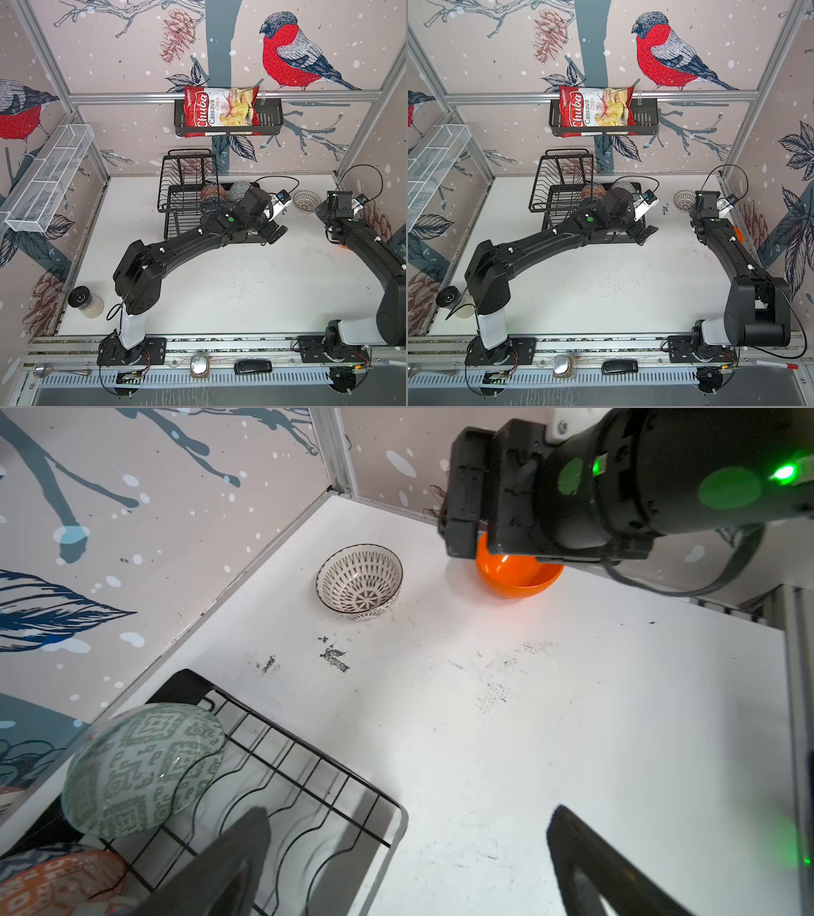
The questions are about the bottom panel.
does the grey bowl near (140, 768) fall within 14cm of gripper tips No
